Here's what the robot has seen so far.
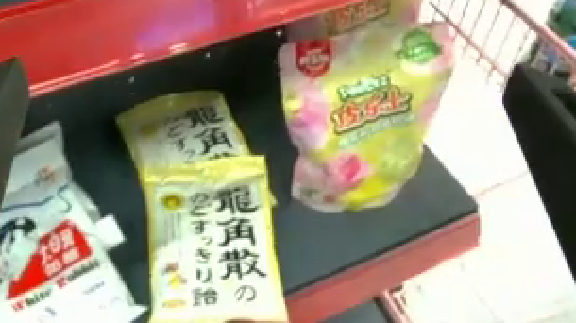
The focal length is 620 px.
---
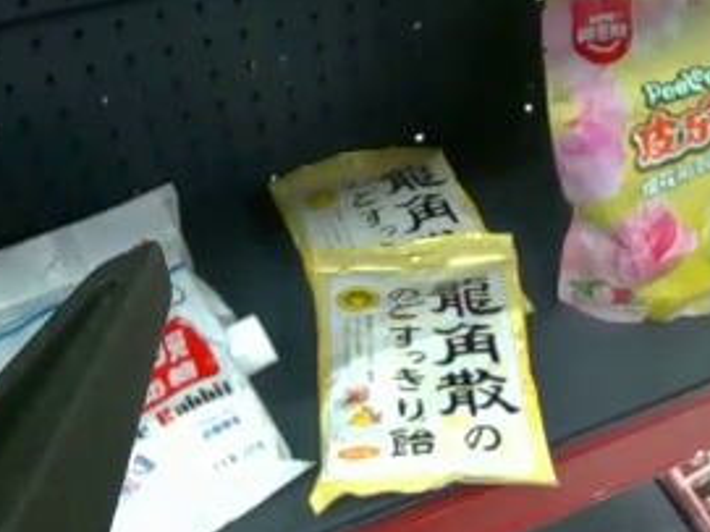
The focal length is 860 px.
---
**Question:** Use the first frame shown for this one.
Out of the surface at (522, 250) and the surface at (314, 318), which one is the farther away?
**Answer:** The surface at (522, 250).

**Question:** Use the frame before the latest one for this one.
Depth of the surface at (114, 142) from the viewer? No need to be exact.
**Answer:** 0.71 metres.

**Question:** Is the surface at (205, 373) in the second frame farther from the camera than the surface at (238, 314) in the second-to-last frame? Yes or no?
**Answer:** No.

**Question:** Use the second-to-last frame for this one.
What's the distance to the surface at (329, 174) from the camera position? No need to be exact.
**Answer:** 0.64 metres.

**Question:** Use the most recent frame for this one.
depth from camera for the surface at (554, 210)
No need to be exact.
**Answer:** 0.62 metres.

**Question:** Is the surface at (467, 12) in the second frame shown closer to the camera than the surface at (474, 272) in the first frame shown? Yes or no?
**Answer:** Yes.

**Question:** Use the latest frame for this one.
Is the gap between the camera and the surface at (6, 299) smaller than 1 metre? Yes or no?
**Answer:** Yes.

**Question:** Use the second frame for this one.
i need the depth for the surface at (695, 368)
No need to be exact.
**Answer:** 0.51 metres.

